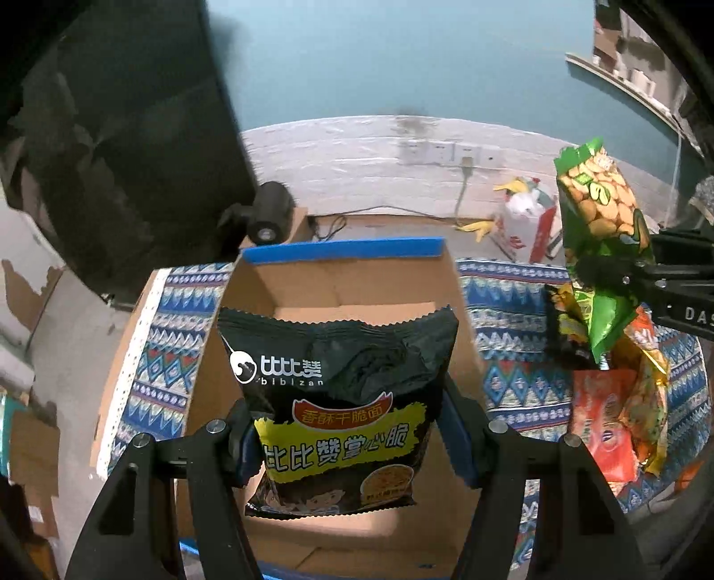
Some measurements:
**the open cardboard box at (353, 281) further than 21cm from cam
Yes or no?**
Yes

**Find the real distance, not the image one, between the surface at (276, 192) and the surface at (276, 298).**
About 62cm

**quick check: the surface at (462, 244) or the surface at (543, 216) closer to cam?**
The surface at (543, 216)

